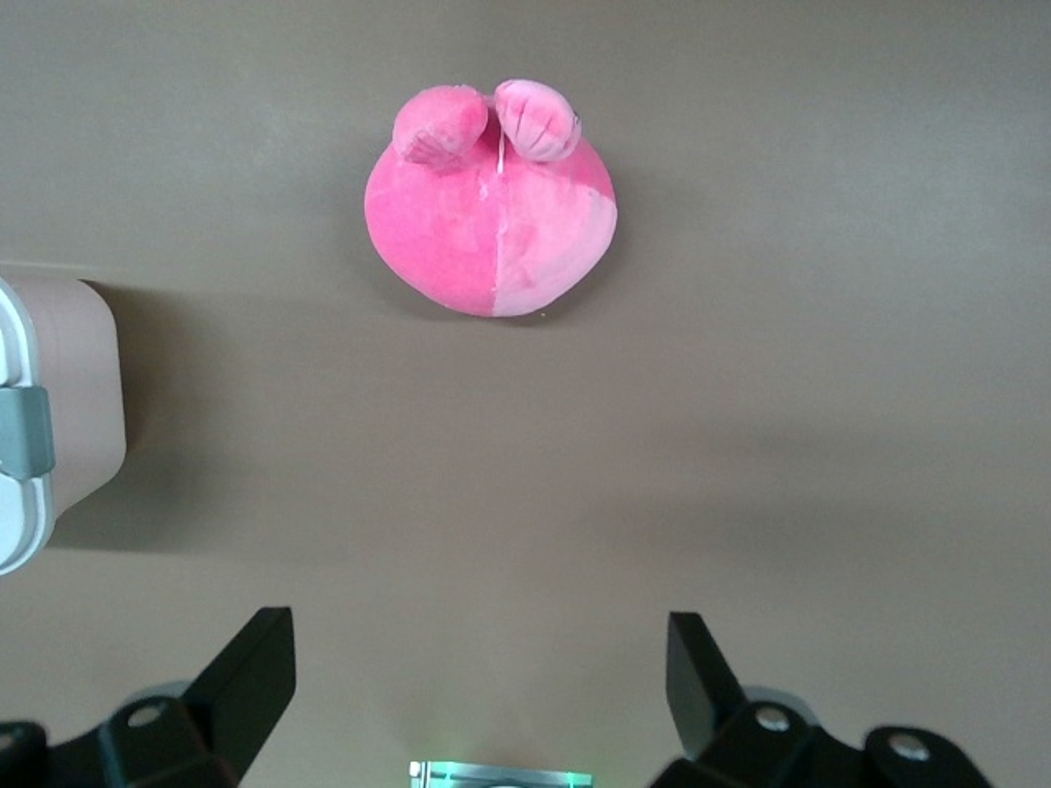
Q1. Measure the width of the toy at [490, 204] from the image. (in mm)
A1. About 180 mm

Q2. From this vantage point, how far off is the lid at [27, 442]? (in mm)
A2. About 420 mm

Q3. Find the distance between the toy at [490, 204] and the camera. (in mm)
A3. About 411 mm

